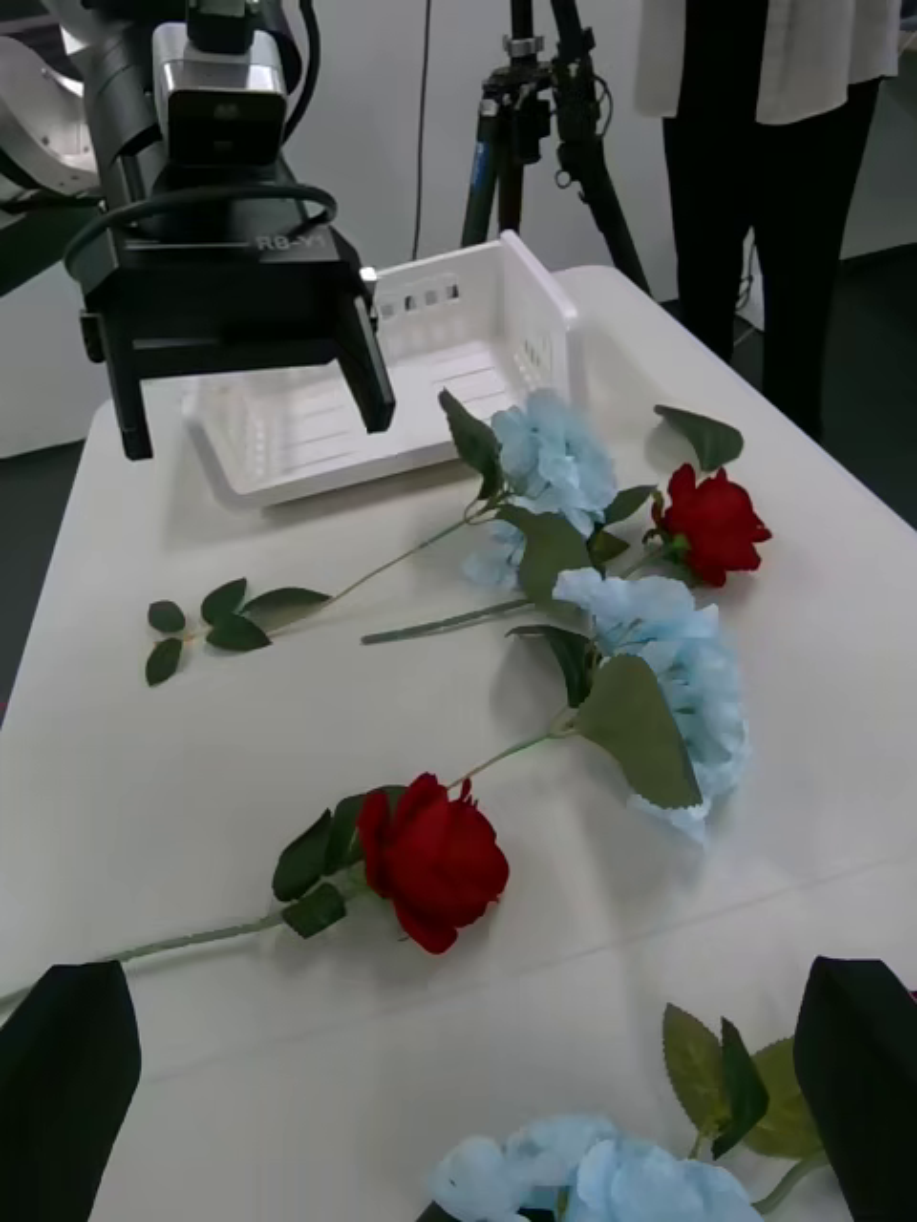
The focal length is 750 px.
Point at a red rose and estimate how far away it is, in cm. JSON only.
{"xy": [438, 863], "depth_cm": 37.7}
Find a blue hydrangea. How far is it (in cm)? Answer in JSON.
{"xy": [702, 684], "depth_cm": 41.1}
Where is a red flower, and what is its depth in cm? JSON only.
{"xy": [721, 527], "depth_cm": 52.7}
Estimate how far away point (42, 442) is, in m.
2.542
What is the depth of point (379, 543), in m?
0.675
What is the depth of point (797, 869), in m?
0.403
